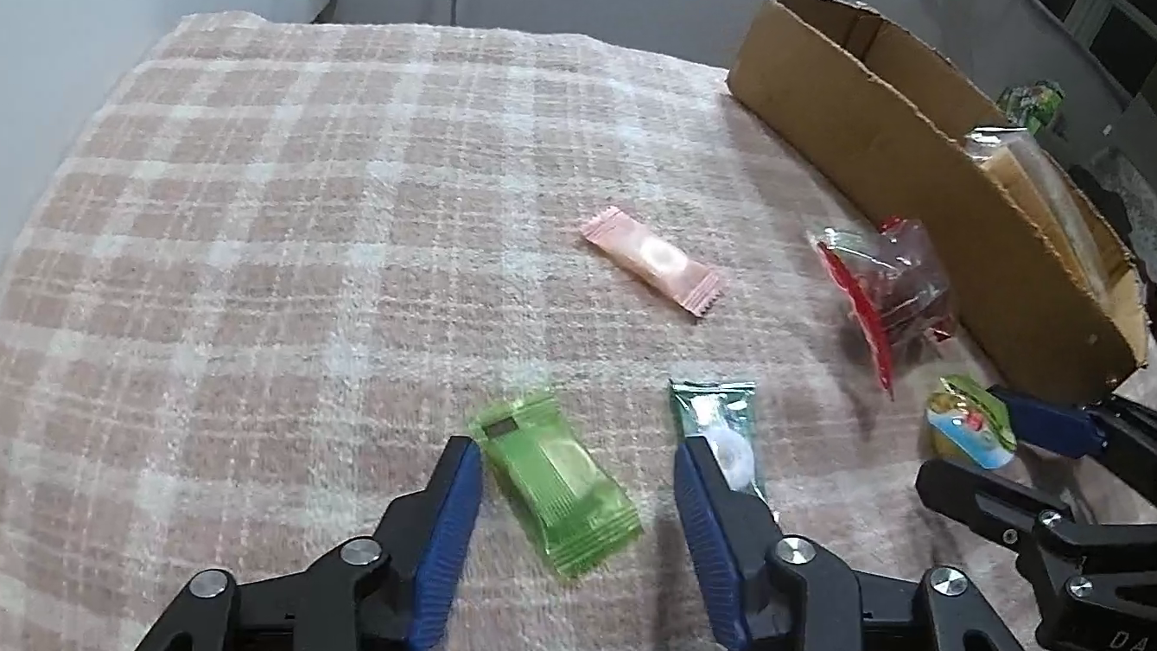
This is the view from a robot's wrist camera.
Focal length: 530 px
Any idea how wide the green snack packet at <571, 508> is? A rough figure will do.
I'd estimate 2cm.
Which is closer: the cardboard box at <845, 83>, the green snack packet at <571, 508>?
The green snack packet, I think.
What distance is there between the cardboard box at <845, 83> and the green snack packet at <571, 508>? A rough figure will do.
About 21cm, straight-line.
